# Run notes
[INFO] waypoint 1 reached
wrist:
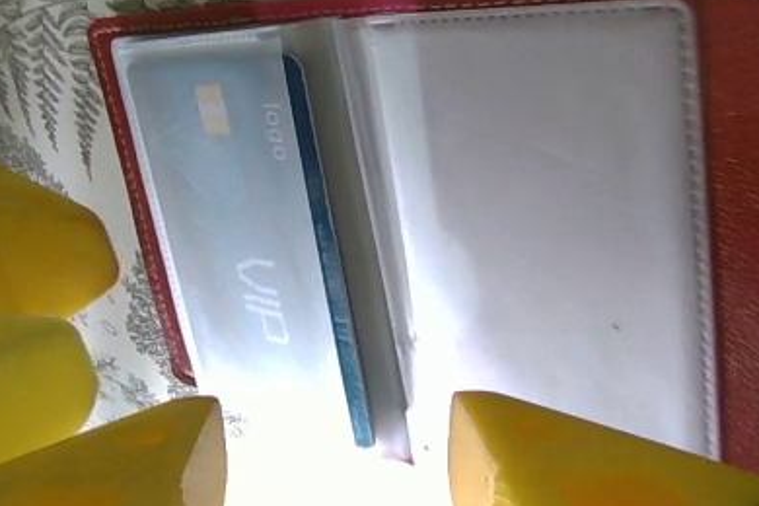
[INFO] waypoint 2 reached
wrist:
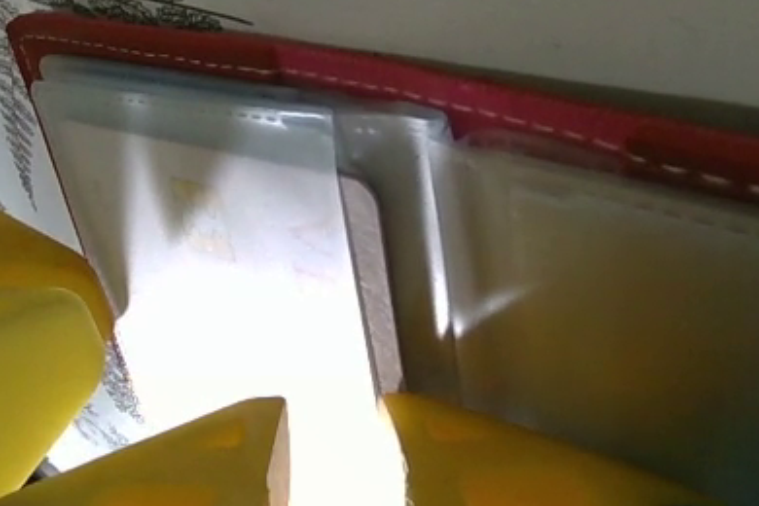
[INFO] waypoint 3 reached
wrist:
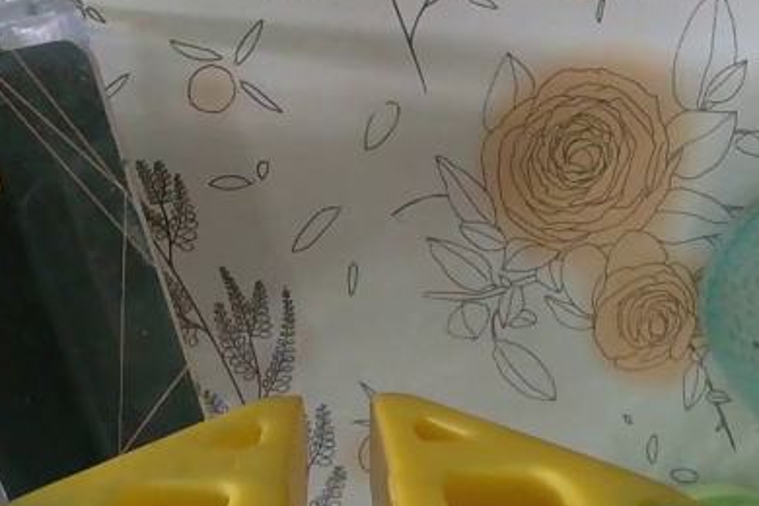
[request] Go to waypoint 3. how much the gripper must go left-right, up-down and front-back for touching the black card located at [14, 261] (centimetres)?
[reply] left: 4; up: 2; forward: 1
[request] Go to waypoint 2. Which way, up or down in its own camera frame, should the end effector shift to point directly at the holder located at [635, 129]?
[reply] up
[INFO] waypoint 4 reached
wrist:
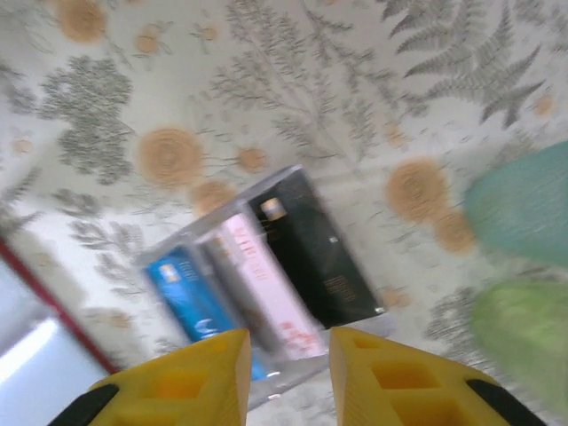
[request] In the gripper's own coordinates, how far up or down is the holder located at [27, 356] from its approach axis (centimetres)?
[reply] down: 10
